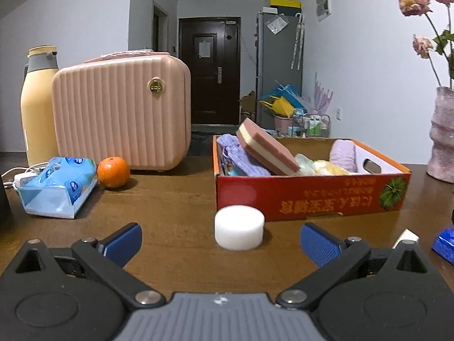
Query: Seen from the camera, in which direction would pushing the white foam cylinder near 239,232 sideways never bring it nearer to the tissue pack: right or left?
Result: Right.
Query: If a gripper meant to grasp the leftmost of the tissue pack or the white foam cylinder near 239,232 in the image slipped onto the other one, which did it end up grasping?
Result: The white foam cylinder.
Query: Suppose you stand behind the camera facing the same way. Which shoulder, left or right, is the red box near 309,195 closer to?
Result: Right.
